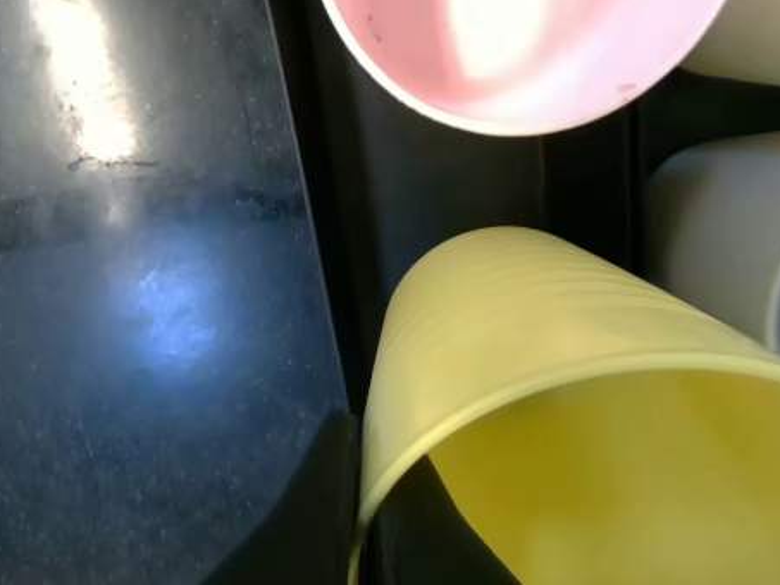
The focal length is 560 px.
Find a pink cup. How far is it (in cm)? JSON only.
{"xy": [512, 49], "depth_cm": 17.3}
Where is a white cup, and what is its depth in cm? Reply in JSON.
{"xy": [772, 205], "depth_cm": 12.1}
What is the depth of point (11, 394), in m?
0.20
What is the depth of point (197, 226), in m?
0.19
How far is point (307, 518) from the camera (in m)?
0.07
